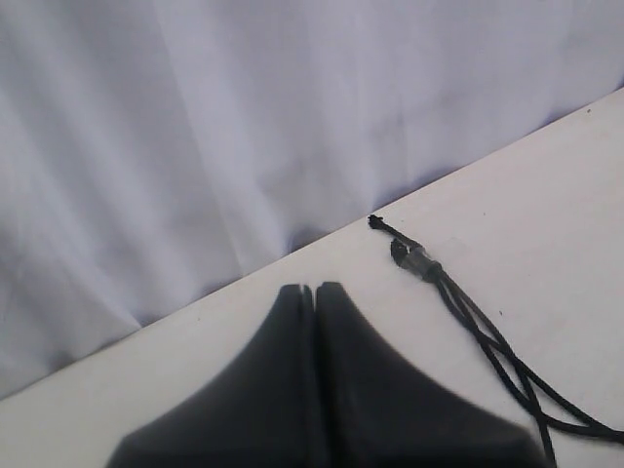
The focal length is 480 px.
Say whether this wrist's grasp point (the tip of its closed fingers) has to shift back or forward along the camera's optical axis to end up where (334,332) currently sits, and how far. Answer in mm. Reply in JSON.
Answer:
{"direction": "back", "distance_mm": 30}

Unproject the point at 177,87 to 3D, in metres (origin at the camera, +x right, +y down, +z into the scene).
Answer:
(-0.121, -0.114, 0.441)

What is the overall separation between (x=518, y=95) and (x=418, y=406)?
26.91 inches

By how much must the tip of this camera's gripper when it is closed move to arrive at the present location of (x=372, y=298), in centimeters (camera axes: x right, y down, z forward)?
(6.8, 6.4, 41.3)

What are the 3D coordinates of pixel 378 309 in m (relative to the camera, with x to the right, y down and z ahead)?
(0.074, 0.106, 0.520)

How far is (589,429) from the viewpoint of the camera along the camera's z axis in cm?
38.6

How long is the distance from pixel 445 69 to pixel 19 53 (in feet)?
1.445

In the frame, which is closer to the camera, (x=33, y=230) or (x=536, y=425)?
(x=536, y=425)

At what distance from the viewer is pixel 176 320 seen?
0.564 m

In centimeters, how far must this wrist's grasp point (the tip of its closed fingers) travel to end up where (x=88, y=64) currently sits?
37.0

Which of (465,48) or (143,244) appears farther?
(465,48)

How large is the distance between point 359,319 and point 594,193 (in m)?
0.604

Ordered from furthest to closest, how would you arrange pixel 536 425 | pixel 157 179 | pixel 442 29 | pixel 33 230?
1. pixel 442 29
2. pixel 157 179
3. pixel 33 230
4. pixel 536 425

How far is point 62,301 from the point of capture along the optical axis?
0.486m

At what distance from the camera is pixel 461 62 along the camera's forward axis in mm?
586

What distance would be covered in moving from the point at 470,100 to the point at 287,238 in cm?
29.8

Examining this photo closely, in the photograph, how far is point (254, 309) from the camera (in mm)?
553

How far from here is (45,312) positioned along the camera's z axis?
19.12 inches

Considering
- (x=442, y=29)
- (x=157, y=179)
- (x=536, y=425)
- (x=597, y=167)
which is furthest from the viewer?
(x=597, y=167)

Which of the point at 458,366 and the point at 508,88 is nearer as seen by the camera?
the point at 458,366

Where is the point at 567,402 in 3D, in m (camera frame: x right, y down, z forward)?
(0.215, 0.158, 0.404)

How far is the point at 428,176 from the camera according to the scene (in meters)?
0.671

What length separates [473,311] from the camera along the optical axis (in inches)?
19.43

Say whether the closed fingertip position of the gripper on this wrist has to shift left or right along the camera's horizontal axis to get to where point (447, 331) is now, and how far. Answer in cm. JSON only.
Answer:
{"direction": "right", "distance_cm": 13.6}

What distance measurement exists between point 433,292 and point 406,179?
0.186 metres

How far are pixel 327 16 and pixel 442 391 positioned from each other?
0.459m

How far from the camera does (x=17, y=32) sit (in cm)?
36.8
